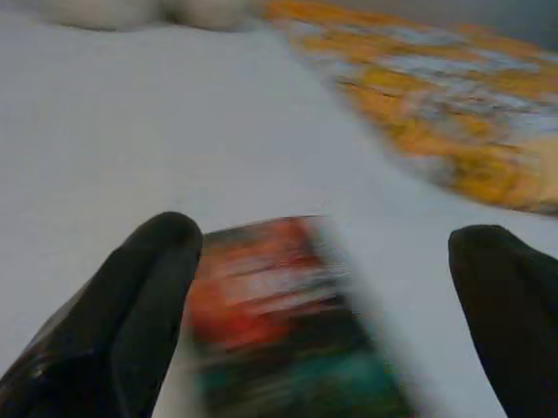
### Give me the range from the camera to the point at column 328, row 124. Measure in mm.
I'd say 576 millimetres.

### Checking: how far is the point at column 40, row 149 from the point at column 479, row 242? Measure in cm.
The distance is about 48.3 centimetres.

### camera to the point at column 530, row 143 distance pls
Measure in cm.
Estimated at 50.5 centimetres.

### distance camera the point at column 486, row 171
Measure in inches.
Roughly 18.1 inches.

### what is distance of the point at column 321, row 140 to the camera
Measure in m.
0.534 metres from the camera.

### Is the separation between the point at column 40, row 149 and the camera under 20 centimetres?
no

